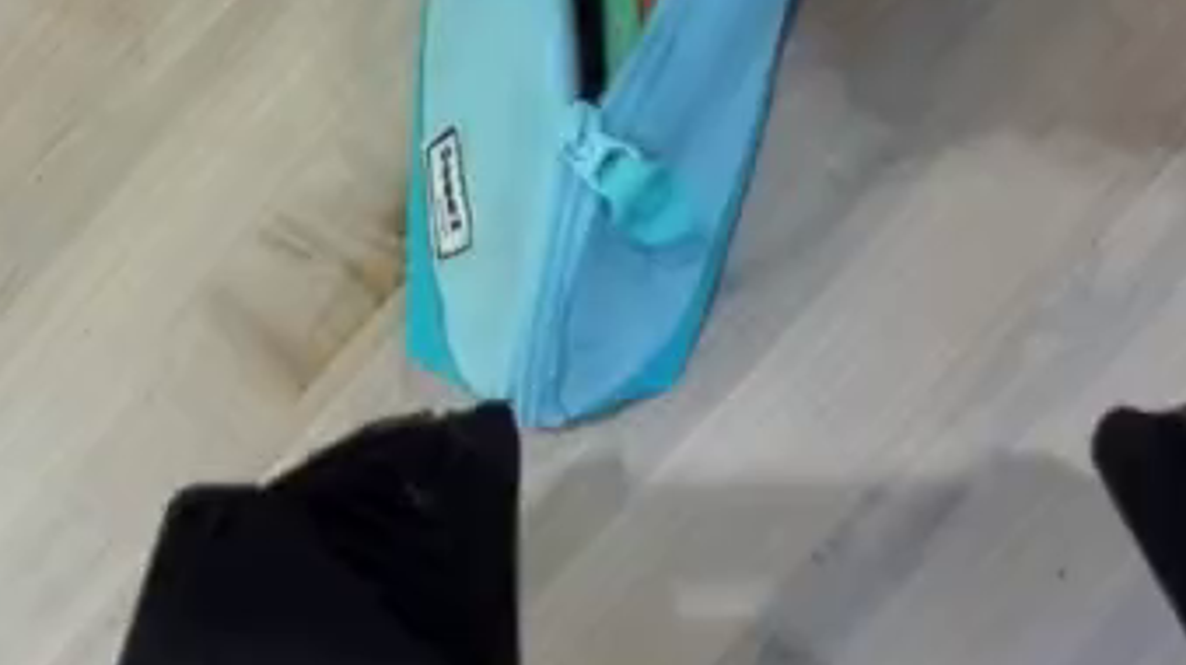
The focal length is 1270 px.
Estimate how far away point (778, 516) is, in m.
0.344
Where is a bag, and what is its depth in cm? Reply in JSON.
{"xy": [575, 194], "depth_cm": 27.4}
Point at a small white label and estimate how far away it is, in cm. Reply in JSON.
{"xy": [442, 155], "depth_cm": 32.9}
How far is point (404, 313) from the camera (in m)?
0.374
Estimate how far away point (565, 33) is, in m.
0.285
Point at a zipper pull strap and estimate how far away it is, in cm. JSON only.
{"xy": [645, 204], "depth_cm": 28.1}
